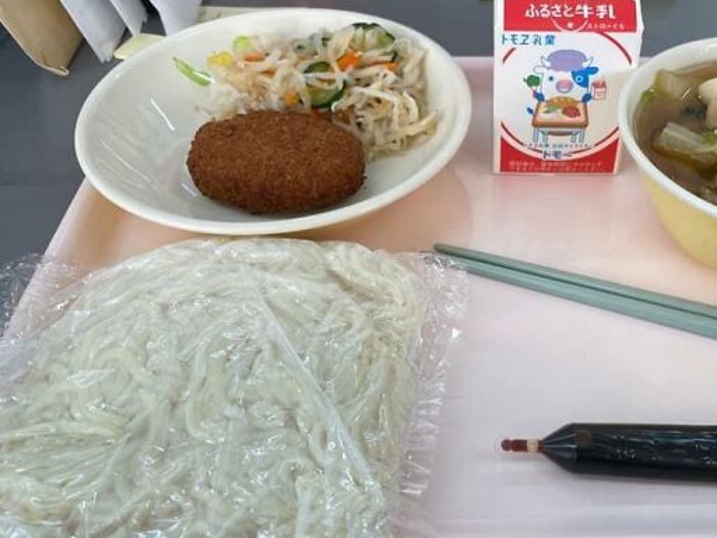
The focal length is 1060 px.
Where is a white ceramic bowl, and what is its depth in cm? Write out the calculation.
Location: (171, 118)
Opposite edges: (76, 137), (470, 115)
Span in the image = √((470 - 76)² + (137 - 115)²) = 395 px
True span ≈ 17.1 cm
Distance = focal length × true span / span in the image = 1060 × 17.1 / 395 = 45.9 cm
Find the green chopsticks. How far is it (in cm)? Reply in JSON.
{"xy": [716, 324], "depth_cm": 39.9}
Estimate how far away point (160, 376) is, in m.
0.354
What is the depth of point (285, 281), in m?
0.383
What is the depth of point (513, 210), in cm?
45.6
